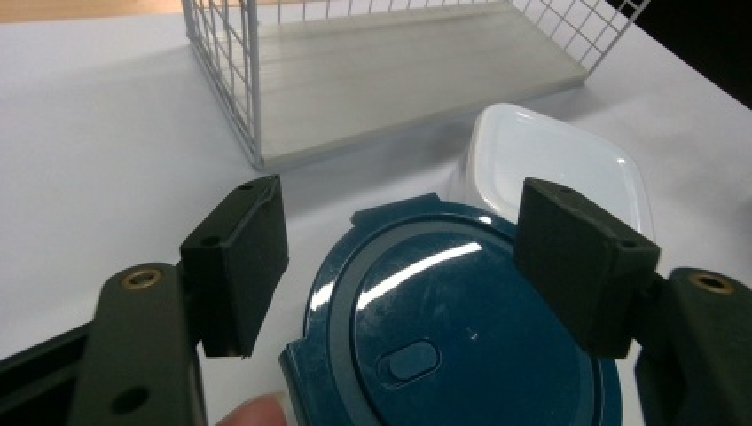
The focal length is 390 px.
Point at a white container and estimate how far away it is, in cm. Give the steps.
Position in the image: (554, 164)
Opposite edges: (468, 147), (650, 210)
Size in the image = sqrt((650 - 468)**2 + (210 - 147)**2) = 193 px
True size ~ 13.0 cm
Depth = focal length * true size / size in the image = 390 * 13.0 / 193 = 26.3 cm
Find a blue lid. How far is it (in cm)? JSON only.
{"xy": [444, 338], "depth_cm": 16.7}
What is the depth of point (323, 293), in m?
0.17
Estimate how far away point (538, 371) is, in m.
0.17
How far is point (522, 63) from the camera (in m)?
0.42
